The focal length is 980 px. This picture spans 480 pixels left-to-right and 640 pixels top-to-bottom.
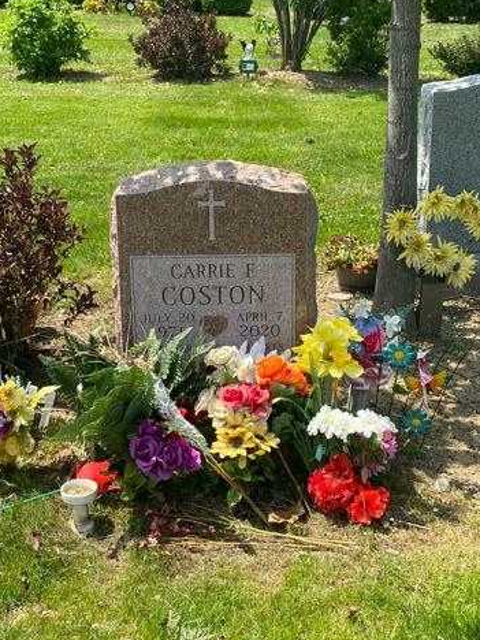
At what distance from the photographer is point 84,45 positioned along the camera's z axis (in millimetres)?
15913

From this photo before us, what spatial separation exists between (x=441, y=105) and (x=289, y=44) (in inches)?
333

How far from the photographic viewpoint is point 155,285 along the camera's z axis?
5.00 m

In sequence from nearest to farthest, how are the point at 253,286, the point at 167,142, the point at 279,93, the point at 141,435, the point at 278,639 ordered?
the point at 278,639 → the point at 141,435 → the point at 253,286 → the point at 167,142 → the point at 279,93

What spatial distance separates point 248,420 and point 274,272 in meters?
1.06

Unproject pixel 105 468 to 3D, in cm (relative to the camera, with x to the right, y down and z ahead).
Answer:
(-56, 62, 417)

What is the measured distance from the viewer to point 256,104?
1188 centimetres

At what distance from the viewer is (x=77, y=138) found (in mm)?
10075

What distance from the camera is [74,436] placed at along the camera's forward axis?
4254mm

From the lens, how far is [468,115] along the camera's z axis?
6.23 metres

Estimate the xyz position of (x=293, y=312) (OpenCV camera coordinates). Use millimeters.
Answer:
(273, -41, 5039)

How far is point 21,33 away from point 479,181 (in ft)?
30.0

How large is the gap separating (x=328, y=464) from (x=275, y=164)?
533 centimetres

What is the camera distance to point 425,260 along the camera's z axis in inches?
208

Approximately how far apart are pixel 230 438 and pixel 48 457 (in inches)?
38.6

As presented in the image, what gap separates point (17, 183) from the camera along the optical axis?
5070mm

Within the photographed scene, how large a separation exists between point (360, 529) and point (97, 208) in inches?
177

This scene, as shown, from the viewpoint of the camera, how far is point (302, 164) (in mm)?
9221

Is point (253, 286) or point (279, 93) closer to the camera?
point (253, 286)

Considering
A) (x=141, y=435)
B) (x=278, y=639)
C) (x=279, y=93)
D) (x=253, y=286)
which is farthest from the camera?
(x=279, y=93)

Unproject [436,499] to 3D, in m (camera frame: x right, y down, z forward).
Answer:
(0.86, 0.78, 4.34)

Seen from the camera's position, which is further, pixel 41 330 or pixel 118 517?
pixel 41 330

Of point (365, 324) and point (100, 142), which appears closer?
point (365, 324)
